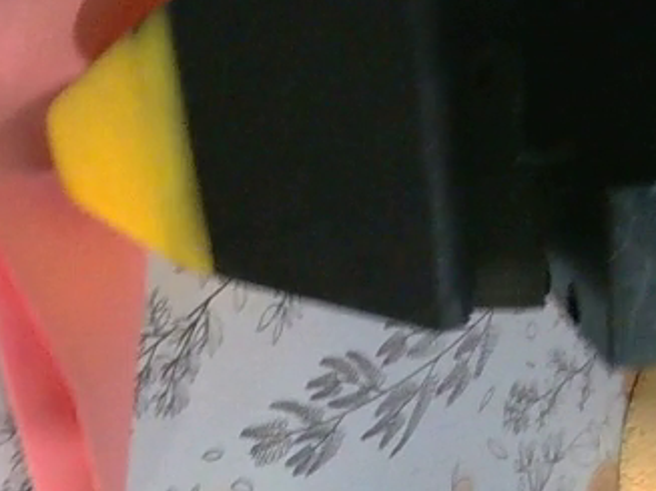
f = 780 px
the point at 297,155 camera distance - 4.0 inches
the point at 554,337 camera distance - 10.9 inches
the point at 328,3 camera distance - 3.8 inches
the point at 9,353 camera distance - 5.0 inches
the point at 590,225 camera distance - 3.9 inches
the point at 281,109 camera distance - 3.9 inches
